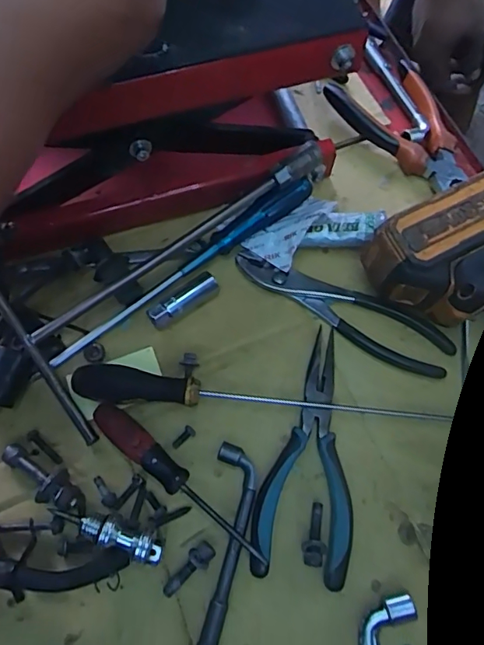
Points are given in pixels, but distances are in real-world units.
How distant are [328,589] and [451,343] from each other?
0.706 ft

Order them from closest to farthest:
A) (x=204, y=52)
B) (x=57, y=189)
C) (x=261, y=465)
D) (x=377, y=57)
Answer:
(x=204, y=52)
(x=261, y=465)
(x=57, y=189)
(x=377, y=57)

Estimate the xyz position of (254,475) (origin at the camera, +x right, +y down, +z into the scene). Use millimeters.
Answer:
(9, 115, 379)

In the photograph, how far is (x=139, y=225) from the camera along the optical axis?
0.464m

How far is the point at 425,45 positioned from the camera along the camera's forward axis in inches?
25.68

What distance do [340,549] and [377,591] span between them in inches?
1.78

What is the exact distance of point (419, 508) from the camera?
0.386 meters

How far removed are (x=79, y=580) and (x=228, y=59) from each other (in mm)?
363

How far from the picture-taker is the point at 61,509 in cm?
35.9

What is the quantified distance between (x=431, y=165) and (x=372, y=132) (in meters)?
0.066

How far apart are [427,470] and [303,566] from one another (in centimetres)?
12.0

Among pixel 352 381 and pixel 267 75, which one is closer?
pixel 267 75

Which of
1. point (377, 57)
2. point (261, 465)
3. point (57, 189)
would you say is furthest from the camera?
point (377, 57)

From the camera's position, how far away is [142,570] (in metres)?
0.366

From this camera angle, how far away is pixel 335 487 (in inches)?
14.67

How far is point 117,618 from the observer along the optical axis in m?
0.350

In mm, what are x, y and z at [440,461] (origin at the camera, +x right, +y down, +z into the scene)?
(154, 108, 394)

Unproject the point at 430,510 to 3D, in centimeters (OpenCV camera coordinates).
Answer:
(14.3, 14.3, 38.5)

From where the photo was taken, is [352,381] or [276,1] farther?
[352,381]

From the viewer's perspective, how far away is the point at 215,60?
13.20 inches

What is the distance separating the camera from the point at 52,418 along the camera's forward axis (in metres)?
0.403

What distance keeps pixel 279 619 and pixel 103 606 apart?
0.404ft
